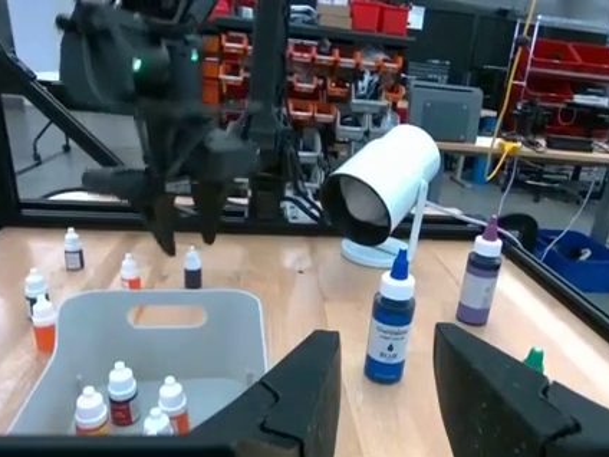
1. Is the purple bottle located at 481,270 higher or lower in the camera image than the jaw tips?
higher
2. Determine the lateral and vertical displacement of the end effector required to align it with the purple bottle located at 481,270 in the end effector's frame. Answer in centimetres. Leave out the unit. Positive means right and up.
[12.6, -11.6]
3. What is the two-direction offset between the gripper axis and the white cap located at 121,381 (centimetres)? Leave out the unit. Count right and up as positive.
[-15.5, -12.4]
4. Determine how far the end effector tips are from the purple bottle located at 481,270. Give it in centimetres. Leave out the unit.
37.3
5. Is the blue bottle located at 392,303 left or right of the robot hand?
right
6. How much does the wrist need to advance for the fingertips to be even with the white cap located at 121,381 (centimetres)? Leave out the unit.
15.9
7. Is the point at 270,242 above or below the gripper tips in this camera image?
above
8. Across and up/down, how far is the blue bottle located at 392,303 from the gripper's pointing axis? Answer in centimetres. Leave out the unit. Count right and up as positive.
[2.7, -10.1]
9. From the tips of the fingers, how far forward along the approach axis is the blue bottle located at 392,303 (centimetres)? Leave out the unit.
22.8
